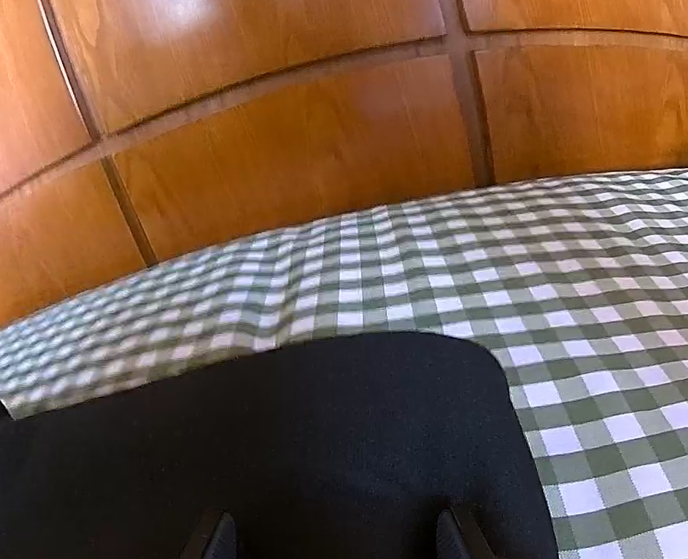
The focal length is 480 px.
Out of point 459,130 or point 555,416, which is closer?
point 555,416

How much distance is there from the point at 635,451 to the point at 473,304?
138 mm

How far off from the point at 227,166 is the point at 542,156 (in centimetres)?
34.8

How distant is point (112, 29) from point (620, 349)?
1.756 feet

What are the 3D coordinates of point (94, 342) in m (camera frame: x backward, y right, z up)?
(-0.369, -0.214, -0.046)

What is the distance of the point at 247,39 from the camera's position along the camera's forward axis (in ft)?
1.45

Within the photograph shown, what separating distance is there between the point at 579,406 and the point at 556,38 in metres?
0.43

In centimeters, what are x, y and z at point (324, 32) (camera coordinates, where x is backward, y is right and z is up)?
(-44.2, -1.8, 25.6)

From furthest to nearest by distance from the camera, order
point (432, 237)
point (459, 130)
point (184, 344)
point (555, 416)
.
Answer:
point (459, 130), point (432, 237), point (184, 344), point (555, 416)

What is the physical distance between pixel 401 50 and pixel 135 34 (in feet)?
0.91

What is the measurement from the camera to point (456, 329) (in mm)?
260

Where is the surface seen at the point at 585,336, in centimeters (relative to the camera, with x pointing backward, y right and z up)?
(-23.1, 12.9, -2.5)

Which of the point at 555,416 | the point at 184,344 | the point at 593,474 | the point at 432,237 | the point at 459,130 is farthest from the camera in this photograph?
the point at 459,130

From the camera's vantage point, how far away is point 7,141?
18.13 inches

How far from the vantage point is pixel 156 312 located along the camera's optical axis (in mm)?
378

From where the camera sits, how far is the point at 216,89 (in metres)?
0.46

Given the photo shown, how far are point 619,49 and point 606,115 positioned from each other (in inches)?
3.38

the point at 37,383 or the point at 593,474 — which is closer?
the point at 593,474

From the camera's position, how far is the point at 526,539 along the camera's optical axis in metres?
0.12

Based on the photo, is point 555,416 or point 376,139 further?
point 376,139

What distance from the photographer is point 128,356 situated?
32.8 centimetres

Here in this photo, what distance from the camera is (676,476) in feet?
0.46

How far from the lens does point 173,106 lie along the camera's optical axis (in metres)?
0.47
